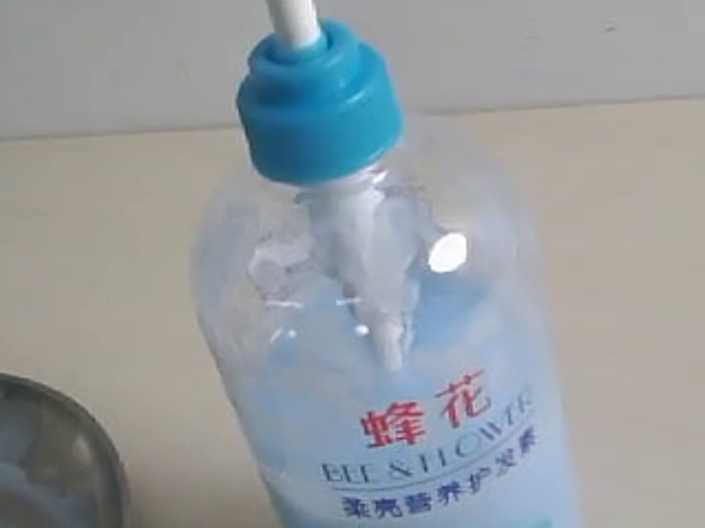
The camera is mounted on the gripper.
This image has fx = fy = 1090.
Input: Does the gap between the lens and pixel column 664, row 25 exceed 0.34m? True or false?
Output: true
